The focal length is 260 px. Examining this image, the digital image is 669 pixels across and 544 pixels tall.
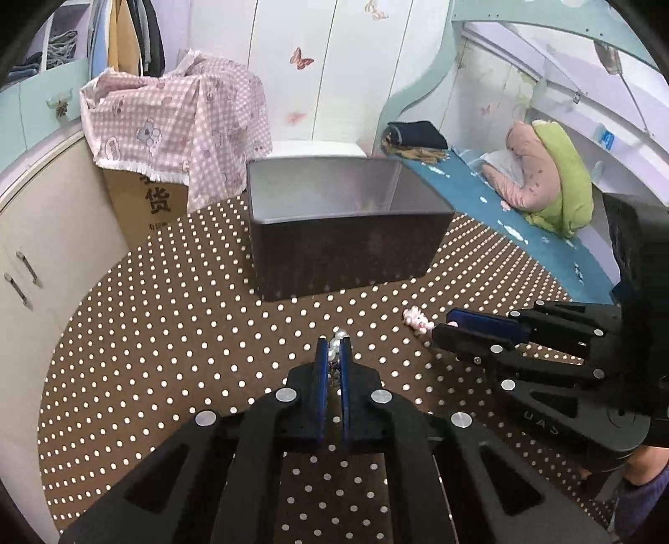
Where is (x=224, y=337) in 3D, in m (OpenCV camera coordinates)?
(-0.073, 0.037, 0.156)

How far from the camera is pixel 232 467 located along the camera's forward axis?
0.048 metres

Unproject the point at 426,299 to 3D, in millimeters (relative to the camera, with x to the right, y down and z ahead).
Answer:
(74, 15, 202)

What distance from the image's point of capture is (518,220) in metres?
1.015

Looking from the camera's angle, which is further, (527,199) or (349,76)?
(349,76)

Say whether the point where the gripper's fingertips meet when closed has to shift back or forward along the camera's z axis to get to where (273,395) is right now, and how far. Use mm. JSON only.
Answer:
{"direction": "back", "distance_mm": 51}

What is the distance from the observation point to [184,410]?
0.118m

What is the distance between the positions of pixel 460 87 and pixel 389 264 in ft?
5.552

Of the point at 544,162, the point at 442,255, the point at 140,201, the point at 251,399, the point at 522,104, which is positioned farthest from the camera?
the point at 522,104

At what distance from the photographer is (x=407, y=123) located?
1217 mm

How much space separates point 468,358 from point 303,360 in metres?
0.099

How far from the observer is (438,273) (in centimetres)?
22.4

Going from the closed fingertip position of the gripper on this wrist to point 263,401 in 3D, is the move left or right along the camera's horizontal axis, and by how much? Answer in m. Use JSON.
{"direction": "left", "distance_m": 0.024}

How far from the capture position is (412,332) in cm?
17.8

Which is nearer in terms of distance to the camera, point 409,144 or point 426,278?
point 426,278

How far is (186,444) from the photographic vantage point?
2.08 inches

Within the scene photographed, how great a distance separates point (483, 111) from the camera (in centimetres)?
126.0

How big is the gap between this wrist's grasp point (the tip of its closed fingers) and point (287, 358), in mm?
40

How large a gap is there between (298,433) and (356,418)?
1.9cm

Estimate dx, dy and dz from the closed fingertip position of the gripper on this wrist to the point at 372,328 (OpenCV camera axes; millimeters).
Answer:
(26, -2, 46)

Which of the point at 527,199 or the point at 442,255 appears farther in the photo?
the point at 527,199

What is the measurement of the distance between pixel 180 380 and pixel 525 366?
0.626 feet

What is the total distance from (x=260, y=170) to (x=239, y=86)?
100.0 cm

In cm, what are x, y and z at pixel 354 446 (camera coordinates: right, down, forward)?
(0.6, 5.0, 6.6)

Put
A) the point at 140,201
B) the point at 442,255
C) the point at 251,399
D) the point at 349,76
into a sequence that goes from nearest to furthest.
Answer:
the point at 251,399 < the point at 442,255 < the point at 140,201 < the point at 349,76

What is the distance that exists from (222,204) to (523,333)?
29.7cm

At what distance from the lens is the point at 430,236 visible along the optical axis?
0.181m
